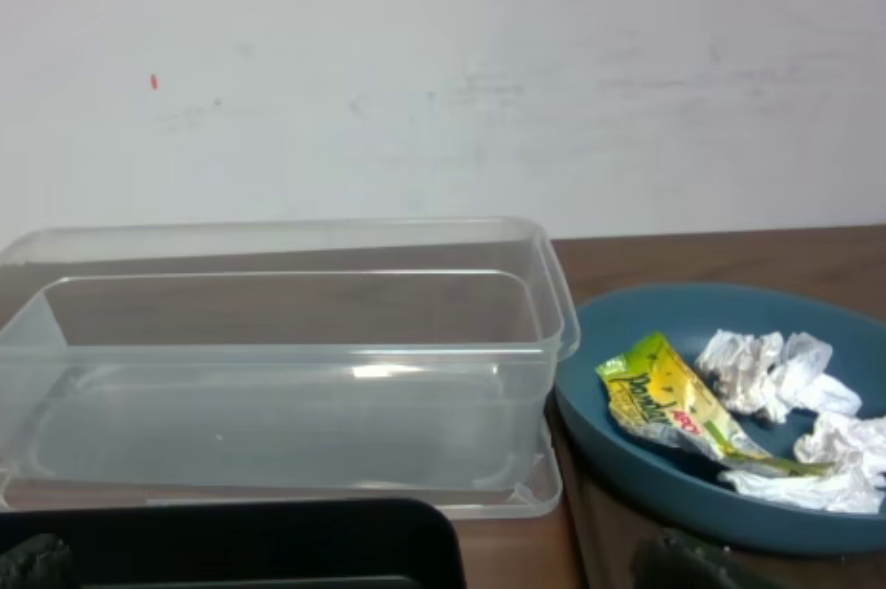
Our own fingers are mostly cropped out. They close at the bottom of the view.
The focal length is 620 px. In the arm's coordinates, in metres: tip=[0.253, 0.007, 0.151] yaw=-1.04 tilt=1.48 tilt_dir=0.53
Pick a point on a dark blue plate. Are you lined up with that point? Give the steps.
Dark blue plate: pixel (885, 362)
Where the gripper would land if lowered straight down: below the picture
Error right in the picture ≈ 0.288 m
Error up in the picture ≈ 0.220 m
Picture right, in the arm's axes = (cos(yaw), sin(yaw)) = (cos(-1.04), sin(-1.04)) = (0.506, -0.862)
Picture up, in the arm's axes = (-sin(yaw), cos(yaw)) = (0.862, 0.506)
Move = error right × picture right + error up × picture up = 0.288 × (0.506, -0.862) + 0.220 × (0.862, 0.506) = (0.335, -0.137) m
New position = tip + move = (0.253, 0.007) + (0.335, -0.137) = (0.588, -0.130) m
Length of the move = √(0.335² + (-0.137)²) = 0.362 m
Lined up (within 0.02 m)? 0.362 ≥ 0.02, so no
